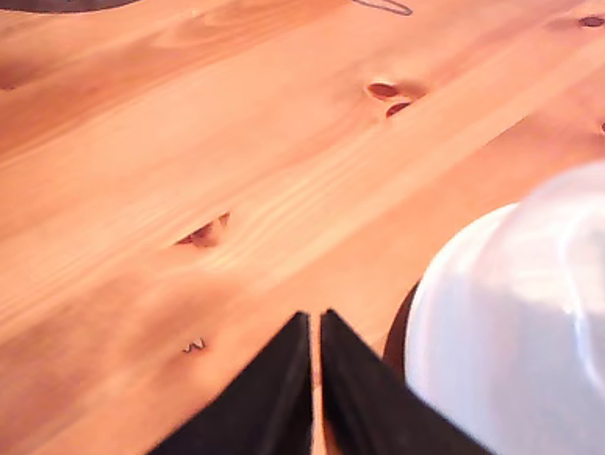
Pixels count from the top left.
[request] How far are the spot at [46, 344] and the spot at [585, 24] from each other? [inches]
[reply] 15.2
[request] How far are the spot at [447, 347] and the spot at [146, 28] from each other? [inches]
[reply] 10.7
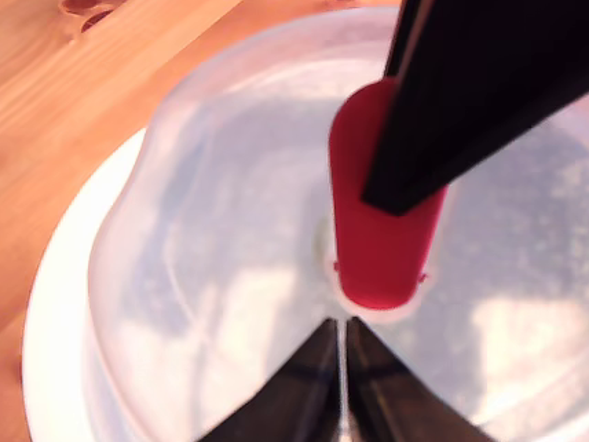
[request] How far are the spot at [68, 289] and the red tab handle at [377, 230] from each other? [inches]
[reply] 4.2
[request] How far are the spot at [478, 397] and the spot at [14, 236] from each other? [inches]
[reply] 6.9
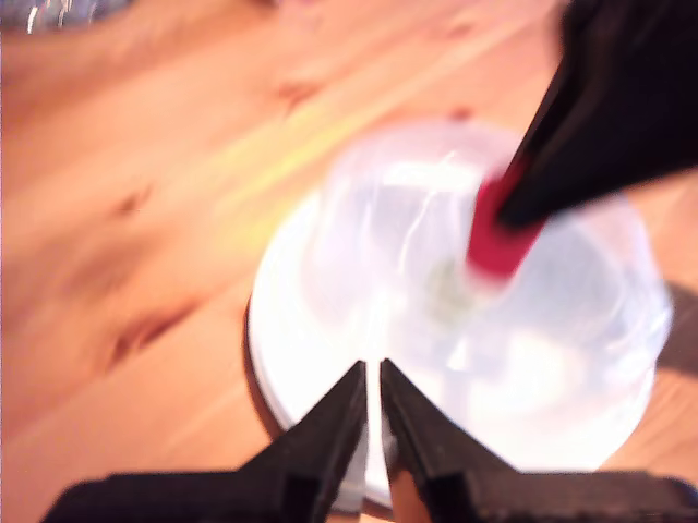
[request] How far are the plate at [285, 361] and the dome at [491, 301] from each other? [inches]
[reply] 4.7
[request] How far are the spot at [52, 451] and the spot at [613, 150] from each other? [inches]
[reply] 10.3
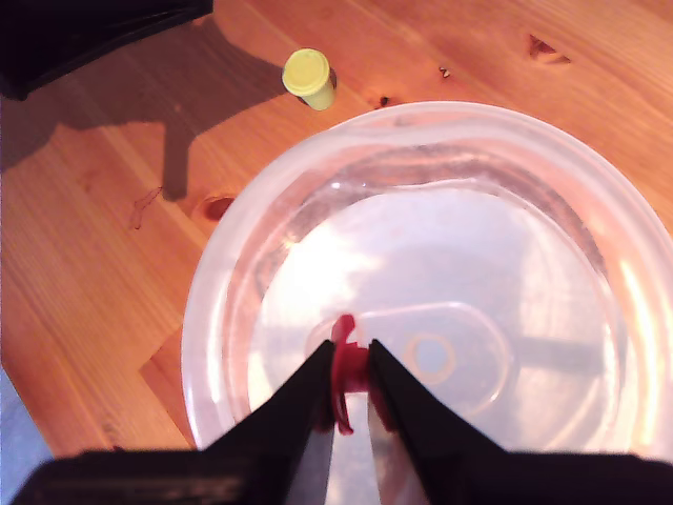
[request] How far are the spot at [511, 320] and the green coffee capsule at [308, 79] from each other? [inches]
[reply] 7.6
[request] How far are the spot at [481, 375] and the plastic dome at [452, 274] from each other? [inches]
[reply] 1.7
